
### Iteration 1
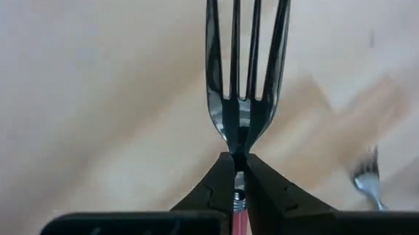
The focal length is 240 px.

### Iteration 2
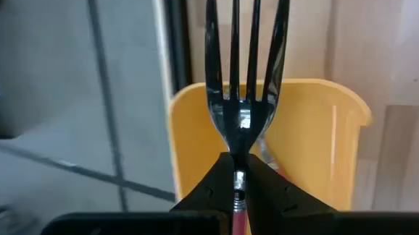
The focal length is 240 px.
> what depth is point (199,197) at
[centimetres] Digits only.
6.4
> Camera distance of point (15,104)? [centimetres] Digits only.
197.6
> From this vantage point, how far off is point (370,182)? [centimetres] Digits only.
21.1
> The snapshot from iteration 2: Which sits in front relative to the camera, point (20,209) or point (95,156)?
point (95,156)
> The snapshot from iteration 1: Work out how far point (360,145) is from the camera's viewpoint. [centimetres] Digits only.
18.8
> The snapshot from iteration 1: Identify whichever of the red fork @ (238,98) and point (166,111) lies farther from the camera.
point (166,111)
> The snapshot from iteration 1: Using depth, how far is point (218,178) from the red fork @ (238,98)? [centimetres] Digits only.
3.3
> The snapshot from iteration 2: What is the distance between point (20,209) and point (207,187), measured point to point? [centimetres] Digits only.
324.6
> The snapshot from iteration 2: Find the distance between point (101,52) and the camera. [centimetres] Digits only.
143.5
